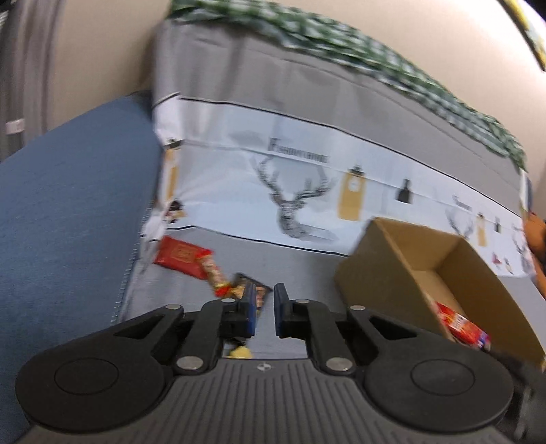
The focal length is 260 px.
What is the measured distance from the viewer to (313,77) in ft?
1.584

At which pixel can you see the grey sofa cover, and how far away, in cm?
(307, 273), 41.5 cm

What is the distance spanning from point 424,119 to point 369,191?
0.295 meters

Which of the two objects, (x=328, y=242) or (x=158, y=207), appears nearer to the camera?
(x=158, y=207)

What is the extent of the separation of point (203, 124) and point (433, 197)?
0.659 m

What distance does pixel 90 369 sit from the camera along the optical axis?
1.92 inches

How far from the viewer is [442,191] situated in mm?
641

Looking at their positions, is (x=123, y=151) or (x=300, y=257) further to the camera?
(x=300, y=257)

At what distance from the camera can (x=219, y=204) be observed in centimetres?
50.4

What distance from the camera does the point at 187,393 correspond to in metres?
0.049

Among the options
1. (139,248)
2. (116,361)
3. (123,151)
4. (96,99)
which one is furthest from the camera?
(96,99)

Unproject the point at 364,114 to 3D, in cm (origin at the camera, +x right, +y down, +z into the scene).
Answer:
(23.7, -27.4, 53.4)

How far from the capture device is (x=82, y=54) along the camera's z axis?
46.4 cm

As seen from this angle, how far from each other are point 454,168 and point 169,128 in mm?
819

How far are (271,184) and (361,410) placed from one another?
519 millimetres

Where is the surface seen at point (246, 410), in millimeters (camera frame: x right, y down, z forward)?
(-4, 41, 46)

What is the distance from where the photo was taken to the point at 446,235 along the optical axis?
0.414 metres

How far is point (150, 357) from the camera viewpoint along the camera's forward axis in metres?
0.060
